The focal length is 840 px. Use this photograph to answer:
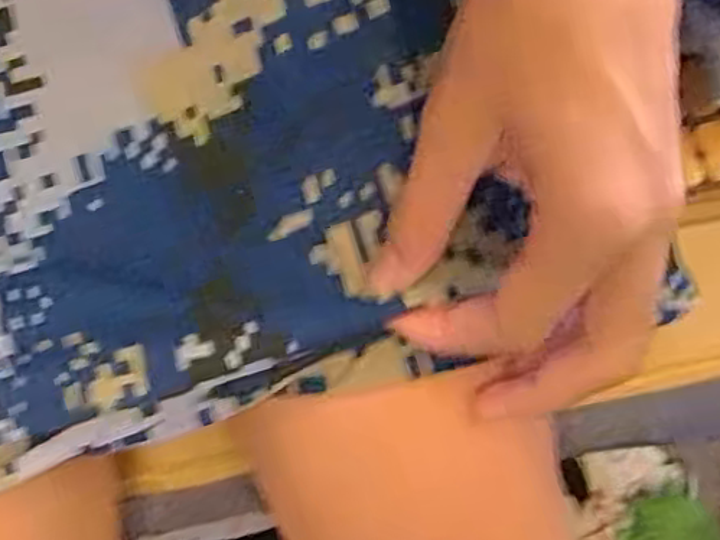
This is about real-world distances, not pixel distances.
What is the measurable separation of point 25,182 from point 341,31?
0.416ft

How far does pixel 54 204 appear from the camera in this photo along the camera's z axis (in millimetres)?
295

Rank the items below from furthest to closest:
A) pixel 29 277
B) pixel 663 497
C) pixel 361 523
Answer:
1. pixel 663 497
2. pixel 361 523
3. pixel 29 277

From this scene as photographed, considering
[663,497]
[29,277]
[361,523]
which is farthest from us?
[663,497]

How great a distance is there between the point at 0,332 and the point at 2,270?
0.069 feet

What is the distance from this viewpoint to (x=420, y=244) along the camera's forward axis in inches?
10.78

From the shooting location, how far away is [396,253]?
11.23 inches

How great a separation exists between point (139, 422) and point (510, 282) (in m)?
0.140

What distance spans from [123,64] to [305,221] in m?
0.090

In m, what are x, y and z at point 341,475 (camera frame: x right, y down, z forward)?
(-0.009, 0.077, 0.328)

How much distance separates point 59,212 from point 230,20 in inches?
3.66

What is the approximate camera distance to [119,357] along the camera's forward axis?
0.281 meters

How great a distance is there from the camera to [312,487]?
335 mm

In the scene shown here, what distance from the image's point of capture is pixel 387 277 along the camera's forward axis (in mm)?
290

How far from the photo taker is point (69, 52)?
299 mm

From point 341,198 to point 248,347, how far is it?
0.200ft

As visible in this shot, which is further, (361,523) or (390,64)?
(361,523)

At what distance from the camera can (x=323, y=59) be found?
0.962 ft

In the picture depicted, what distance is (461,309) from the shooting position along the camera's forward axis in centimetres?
27.7

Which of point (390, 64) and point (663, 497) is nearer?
point (390, 64)

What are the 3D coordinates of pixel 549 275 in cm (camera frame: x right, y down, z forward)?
(5.2, 0.1, 24.8)

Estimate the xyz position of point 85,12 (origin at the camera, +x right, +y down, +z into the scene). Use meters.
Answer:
(-0.103, -0.096, 0.299)
